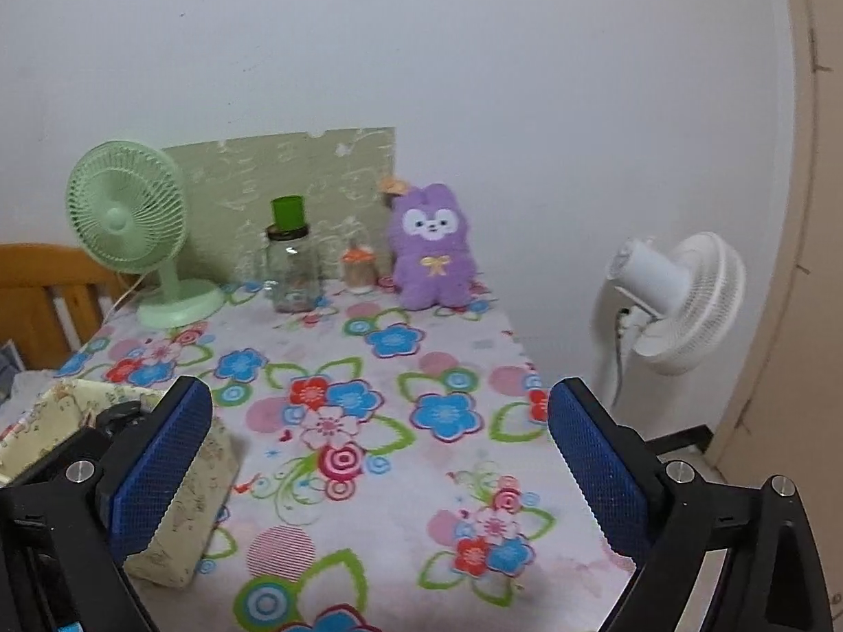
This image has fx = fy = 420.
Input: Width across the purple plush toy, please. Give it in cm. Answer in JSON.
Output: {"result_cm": 12.1}
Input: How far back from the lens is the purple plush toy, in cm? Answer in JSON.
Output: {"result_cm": 66.8}
